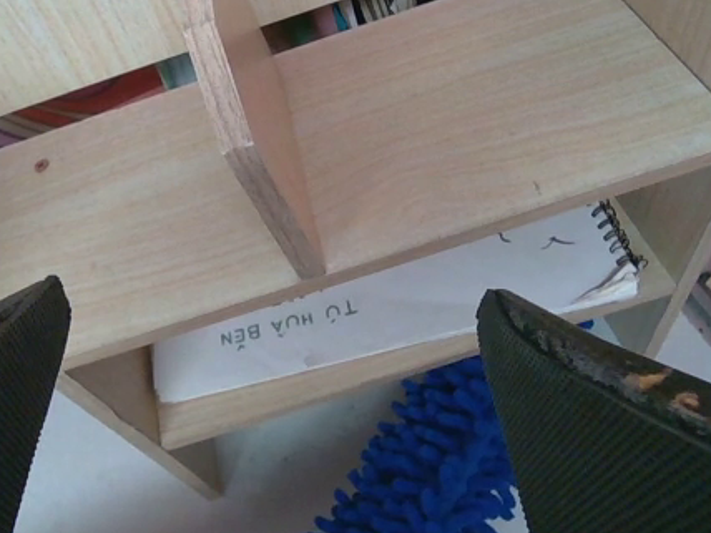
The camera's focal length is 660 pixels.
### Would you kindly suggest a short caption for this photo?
Light wooden shelf seen from above

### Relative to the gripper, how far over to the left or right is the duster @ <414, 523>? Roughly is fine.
Close to 72 mm to the right.

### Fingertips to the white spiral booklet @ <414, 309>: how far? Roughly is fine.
Approximately 247 mm.

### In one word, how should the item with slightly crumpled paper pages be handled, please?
Gently

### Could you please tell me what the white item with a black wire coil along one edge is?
A spiral-bound sketch pad

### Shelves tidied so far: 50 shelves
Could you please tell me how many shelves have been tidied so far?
50 shelves

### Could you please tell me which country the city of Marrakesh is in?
Morocco

